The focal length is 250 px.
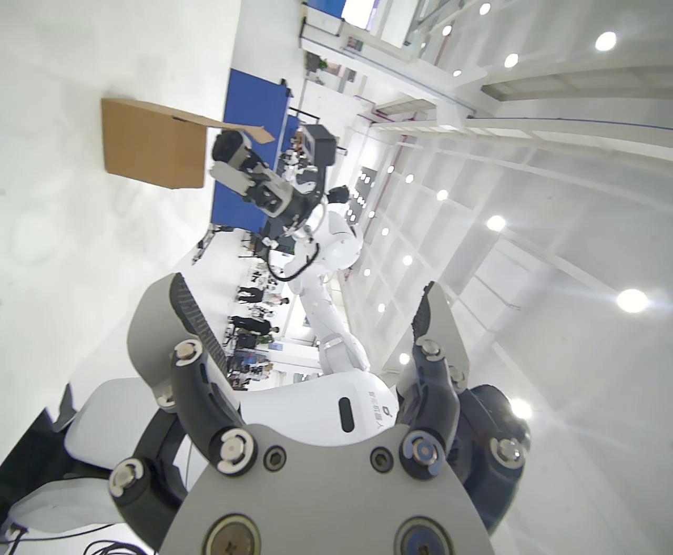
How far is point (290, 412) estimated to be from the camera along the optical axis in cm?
47.4

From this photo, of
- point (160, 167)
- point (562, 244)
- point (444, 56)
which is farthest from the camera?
point (444, 56)

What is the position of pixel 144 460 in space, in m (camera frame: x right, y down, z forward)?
(-0.051, 0.049, 0.066)

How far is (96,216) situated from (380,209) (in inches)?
347.39

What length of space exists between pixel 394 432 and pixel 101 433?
532mm

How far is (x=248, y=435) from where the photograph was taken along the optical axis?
0.06m

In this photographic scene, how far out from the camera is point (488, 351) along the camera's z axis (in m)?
4.34

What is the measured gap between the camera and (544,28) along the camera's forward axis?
11.609 feet

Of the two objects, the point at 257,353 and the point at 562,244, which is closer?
the point at 562,244

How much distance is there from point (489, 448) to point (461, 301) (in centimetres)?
569.4

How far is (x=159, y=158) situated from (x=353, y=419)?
49.6cm

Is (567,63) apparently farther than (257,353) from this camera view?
No

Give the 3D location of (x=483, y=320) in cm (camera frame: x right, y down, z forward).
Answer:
(285.1, 66.2, 453.8)

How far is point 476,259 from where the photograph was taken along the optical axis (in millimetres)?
5142

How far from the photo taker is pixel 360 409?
18.59 inches

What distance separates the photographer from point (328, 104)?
7090 mm

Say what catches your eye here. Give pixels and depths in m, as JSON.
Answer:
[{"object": "carton", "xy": [152, 141], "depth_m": 0.271}]

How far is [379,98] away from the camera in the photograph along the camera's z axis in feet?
24.55
